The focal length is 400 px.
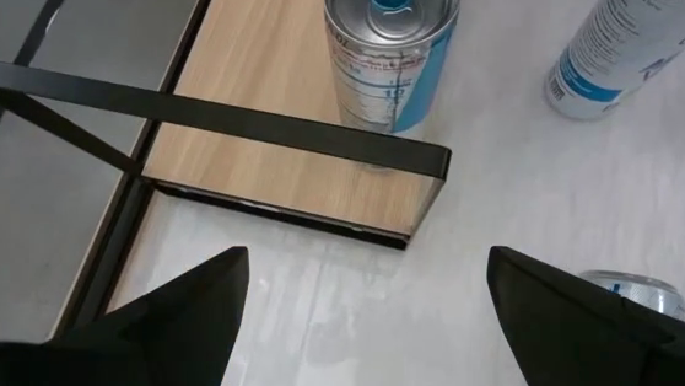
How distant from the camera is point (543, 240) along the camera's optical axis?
29.2 centimetres

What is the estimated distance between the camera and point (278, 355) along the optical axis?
0.281 meters

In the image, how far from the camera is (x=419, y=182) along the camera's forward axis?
26.2cm

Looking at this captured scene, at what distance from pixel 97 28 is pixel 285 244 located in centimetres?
110.5

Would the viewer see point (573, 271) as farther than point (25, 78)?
Yes

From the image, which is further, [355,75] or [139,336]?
[355,75]

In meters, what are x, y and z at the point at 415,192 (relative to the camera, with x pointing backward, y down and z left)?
(-0.260, 0.000, -0.047)

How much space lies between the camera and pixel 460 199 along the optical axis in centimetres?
30.5

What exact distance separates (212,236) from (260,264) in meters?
0.046

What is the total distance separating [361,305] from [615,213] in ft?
0.646

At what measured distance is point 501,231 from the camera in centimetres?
29.6

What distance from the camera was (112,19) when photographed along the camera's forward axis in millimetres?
1068

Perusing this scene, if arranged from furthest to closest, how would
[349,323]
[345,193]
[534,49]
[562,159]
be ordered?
1. [534,49]
2. [562,159]
3. [349,323]
4. [345,193]

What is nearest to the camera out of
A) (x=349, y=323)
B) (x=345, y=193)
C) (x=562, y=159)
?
(x=345, y=193)

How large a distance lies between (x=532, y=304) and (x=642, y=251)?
262 millimetres

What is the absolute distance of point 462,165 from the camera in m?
0.313

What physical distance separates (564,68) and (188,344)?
0.314 metres

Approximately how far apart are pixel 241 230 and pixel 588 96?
0.274 metres

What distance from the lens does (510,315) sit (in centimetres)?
9.5

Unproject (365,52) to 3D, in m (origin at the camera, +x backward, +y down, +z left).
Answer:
(-0.150, -0.053, -0.008)

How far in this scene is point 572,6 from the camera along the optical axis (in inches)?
13.70

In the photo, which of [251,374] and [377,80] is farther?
[251,374]

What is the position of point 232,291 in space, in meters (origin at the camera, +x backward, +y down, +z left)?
(-0.093, 0.023, 0.026)
